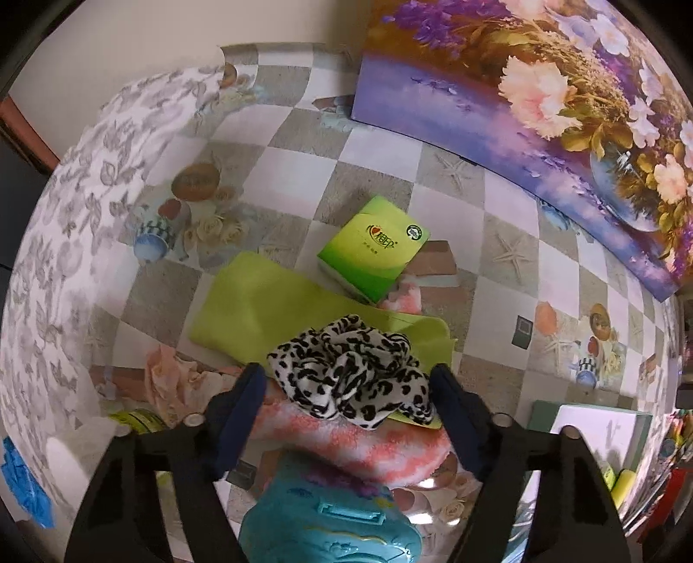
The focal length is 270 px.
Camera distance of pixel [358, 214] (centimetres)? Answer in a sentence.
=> From where the picture was taken, pixel [358, 214] is about 16.8 centimetres away.
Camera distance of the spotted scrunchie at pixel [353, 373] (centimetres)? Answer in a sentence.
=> From where the picture was taken, the spotted scrunchie at pixel [353, 373] is about 9.9 centimetres away.
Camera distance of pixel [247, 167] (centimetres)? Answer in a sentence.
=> From where the picture was taken, pixel [247, 167] is about 19.7 centimetres away.
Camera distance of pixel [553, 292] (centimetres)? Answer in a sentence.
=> From where the picture was taken, pixel [553, 292] is about 19.1 centimetres away.
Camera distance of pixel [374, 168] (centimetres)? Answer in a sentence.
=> From where the picture was taken, pixel [374, 168] is about 20.2 centimetres away.
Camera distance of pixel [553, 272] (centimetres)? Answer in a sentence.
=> From where the picture was taken, pixel [553, 272] is about 19.4 centimetres away.
